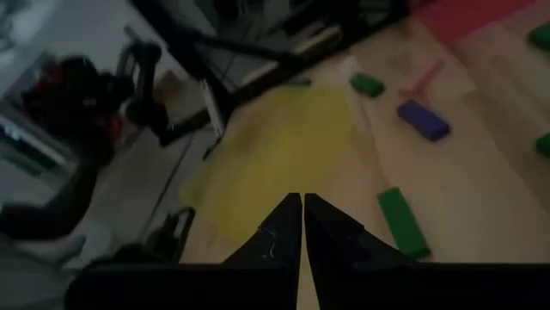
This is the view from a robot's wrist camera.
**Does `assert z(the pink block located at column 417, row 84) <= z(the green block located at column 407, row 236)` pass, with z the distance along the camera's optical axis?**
no

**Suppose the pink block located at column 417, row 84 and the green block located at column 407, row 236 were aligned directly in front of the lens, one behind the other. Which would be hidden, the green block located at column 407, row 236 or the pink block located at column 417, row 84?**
the pink block

